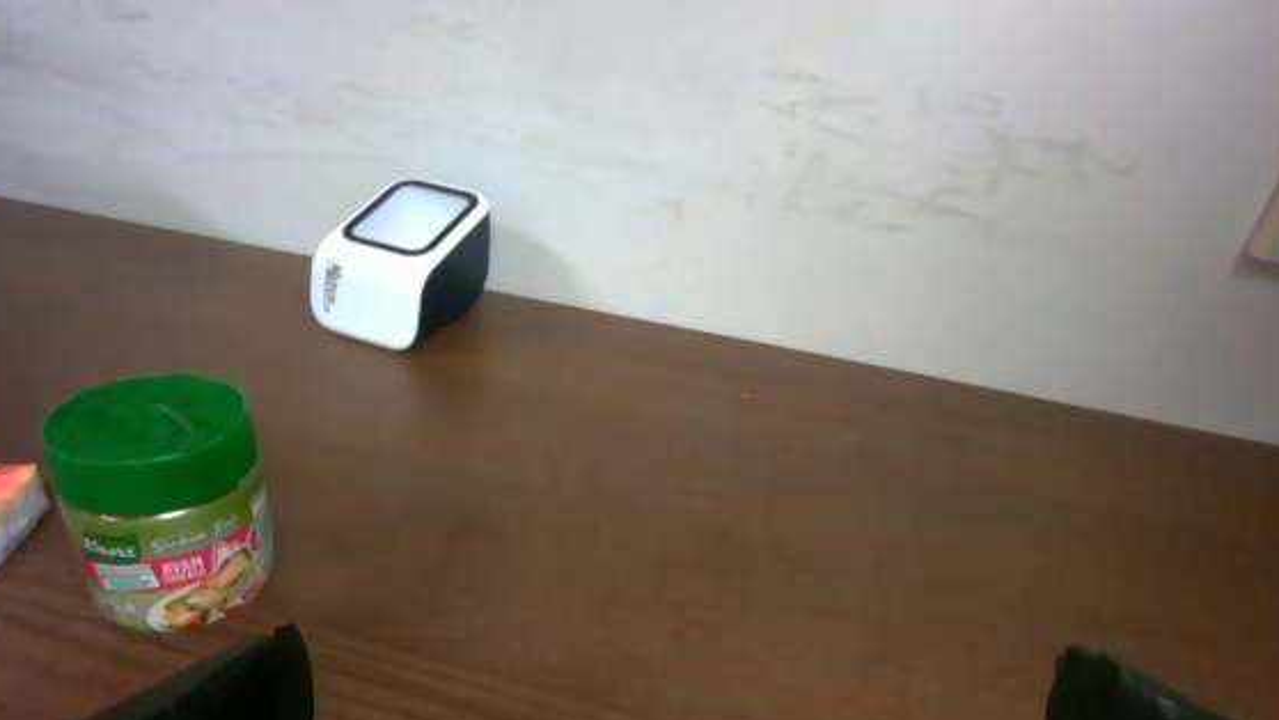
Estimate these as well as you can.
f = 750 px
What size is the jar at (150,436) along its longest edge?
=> 99 millimeters
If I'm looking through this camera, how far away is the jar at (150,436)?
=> 267 millimeters
